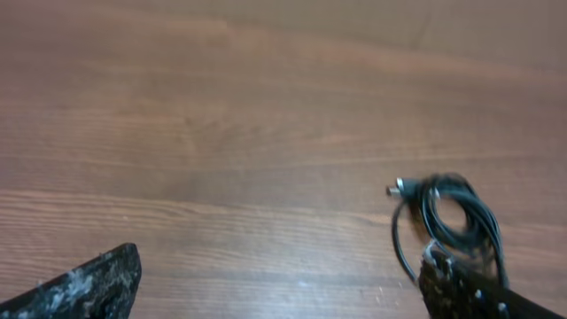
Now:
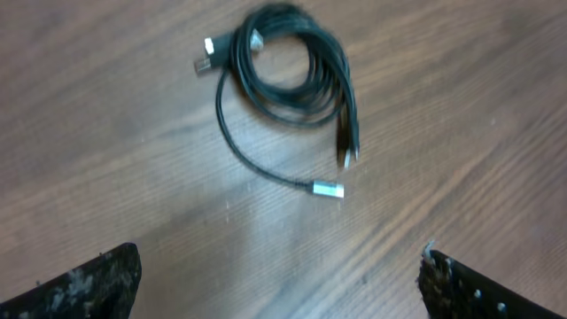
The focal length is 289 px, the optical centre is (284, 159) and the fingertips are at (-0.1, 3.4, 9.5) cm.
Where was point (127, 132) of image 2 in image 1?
[331, 205]
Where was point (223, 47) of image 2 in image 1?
[409, 186]
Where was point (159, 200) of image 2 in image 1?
[335, 256]
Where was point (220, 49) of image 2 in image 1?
[406, 186]
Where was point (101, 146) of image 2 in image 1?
[314, 205]
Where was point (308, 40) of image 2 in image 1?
[467, 206]
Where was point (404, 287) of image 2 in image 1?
out of view
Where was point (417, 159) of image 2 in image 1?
out of view
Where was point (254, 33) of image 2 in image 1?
[435, 189]
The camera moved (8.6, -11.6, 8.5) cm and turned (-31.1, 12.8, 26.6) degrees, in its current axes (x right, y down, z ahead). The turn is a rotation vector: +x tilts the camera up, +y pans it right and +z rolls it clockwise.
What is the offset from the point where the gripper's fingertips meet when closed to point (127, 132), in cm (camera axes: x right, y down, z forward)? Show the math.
Match in image 1: (331, 205)
Lens distortion: small
Corrected for the turn = (331, 205) rotated by (31.1, -12.8, -26.6) degrees = (246, 35)
Parallax in x = 246 - 127 = 119 px
Pixels from centre = 246 - 284 = -38 px
Depth = (focal length × move right - pixels from centre × move ahead) / parallax = (289 × 8.6 - (-38) × 8.5) / 119 = (2485.4 - (-323)) / 119 = 2808.4 / 119 = 23.6 cm
Right of the camera ≈ -13.0 cm
Down from the camera ≈ -2.3 cm
Offset = (right, down, depth) - fingertips = (-13.0, -2.3, 23.6) - (-0.1, 3.4, 9.5) = (-12.9, -5.7, 14.1) cm
Is that point where the fingertips would close? no
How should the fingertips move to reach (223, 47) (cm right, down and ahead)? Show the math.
Match in image 1: (409, 186)
Lens distortion: small
Corrected for the turn = (409, 186) rotated by (31.1, -12.8, -26.6) degrees = (312, -23)
Parallax in x = 312 - 223 = 89 px
Pixels from centre = 312 - 284 = 28 px
Depth = (focal length × move right - pixels from centre × move ahead) / parallax = (289 × 8.6 - 28 × 8.5) / 89 = (2485.4 - 238) / 89 = 2247.4 / 89 = 25.3 cm
Right of the camera = (x - centre x) × depth / focal length = (223 - 284) × 25.3 / 289 = -5.3 cm
Down from the camera = (y - centre y) × depth / focal length = (47 - 159) × 25.3 / 289 = -9.8 cm
Offset = (right, down, depth) - fingertips = (-5.3, -9.8, 25.3) - (-0.1, 3.4, 9.5) = (-5.2, -13.2, 15.8) cm
Is that point where the fingertips would close? no
